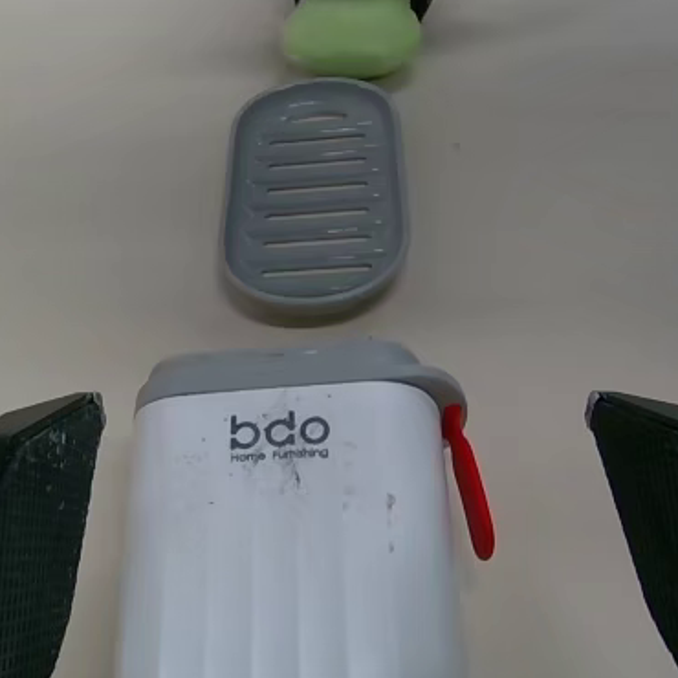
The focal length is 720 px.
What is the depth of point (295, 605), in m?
0.123
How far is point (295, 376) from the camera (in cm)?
14.6
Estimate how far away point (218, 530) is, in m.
0.131
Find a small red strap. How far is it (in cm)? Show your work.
Location: (468, 490)
Endpoints: (450, 405), (489, 557)
Span in the image = √((489 − 450)² + (557 − 405)²) = 157 px
True span ≈ 3.4 cm
Depth = focal length × true span ÷ span in the image = 720 × 3.4 ÷ 157 = 15.6 cm
